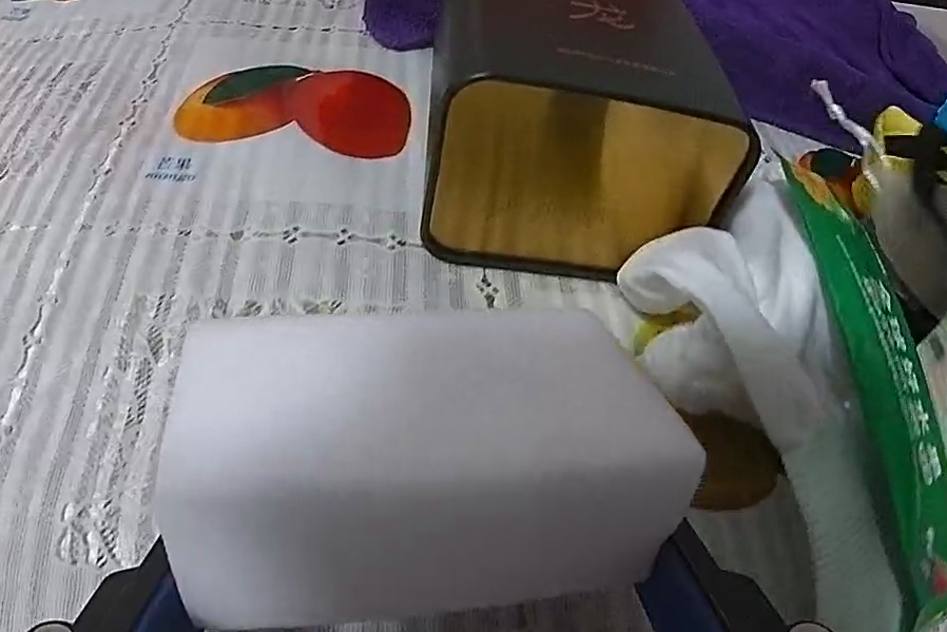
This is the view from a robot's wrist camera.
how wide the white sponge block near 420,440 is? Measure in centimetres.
5.0 cm.
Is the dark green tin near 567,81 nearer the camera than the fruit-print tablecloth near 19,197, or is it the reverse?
The dark green tin.
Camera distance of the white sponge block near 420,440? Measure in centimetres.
8.8 cm.
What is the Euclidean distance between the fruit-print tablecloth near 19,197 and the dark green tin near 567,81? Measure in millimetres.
169 mm.
